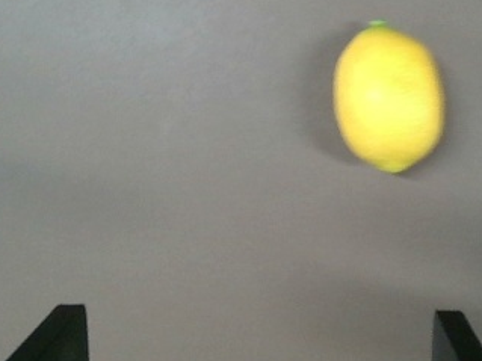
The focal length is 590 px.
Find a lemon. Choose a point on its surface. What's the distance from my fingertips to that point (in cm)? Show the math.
Where the fingertips would meet: at (261, 338), depth ~ 16.4 cm
Lemon: at (389, 94), depth ~ 33.2 cm
Ahead = object depth - fingertip depth = 33.2 - 16.4 = 16.8 cm
Right of the fingertips ~ 6.2 cm
Down from the fingertips ~ -7.5 cm
Straight-line distance = sqrt(ahead**2 + right**2 + down**2) = sqrt(16.8**2 + 6.2**2 + (-7.5)**2) = 19.4 cm
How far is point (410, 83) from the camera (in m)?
0.333
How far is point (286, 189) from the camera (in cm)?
38.6
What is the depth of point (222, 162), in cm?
38.8
